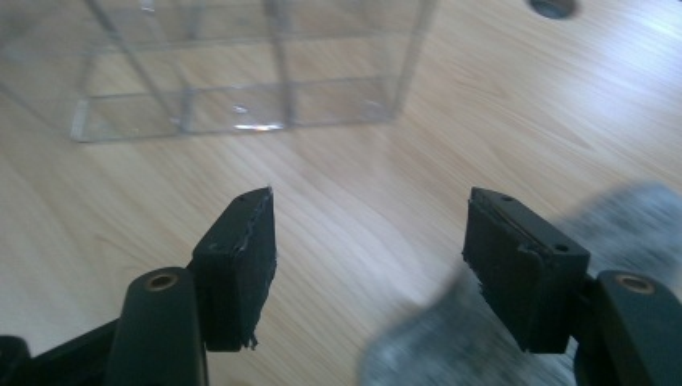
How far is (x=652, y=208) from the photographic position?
240 millimetres

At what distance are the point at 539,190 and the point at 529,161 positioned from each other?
0.024m

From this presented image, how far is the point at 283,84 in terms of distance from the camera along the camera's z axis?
28.0 cm

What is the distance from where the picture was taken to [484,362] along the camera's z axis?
0.197m

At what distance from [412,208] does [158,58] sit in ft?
0.787

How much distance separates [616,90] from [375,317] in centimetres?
27.2

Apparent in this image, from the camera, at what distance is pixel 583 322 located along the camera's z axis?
67 millimetres

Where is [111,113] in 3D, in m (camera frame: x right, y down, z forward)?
(-0.174, -0.060, 0.264)

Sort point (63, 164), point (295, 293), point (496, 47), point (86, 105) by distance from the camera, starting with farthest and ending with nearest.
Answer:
1. point (496, 47)
2. point (86, 105)
3. point (63, 164)
4. point (295, 293)

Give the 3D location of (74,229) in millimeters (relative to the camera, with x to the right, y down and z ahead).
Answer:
(-172, 24, 225)

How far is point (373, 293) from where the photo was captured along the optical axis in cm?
21.3

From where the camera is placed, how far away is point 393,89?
0.280 metres

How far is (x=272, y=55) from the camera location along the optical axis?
0.293 meters

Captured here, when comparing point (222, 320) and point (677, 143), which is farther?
point (677, 143)

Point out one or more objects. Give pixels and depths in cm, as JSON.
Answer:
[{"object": "grey cloth", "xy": [449, 344], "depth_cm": 20.0}]

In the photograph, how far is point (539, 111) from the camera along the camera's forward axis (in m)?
0.275

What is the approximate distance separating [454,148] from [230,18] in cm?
22.6

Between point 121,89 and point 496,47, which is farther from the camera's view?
point 496,47
